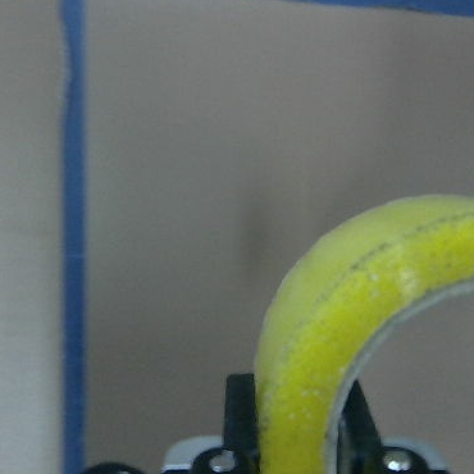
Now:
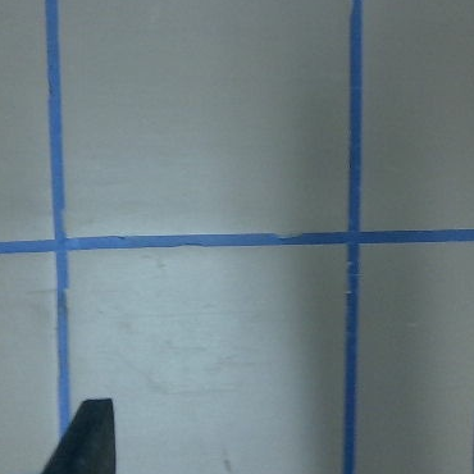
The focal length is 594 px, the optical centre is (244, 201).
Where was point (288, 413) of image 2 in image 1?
out of view
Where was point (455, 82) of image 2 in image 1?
hidden
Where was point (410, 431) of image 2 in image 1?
out of view
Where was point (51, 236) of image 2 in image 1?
out of view
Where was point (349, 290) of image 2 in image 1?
out of view
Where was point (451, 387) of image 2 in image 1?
out of view
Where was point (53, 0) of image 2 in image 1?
out of view
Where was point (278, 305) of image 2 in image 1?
out of view
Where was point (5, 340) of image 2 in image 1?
out of view
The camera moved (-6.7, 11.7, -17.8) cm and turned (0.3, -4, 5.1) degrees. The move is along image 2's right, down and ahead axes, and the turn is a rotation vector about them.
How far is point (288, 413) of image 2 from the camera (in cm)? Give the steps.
In image 1: out of view, so can't triangulate
Depth ≈ 50.0 cm
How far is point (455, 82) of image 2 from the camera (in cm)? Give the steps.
In image 1: hidden, so can't triangulate
Depth ≈ 47.4 cm
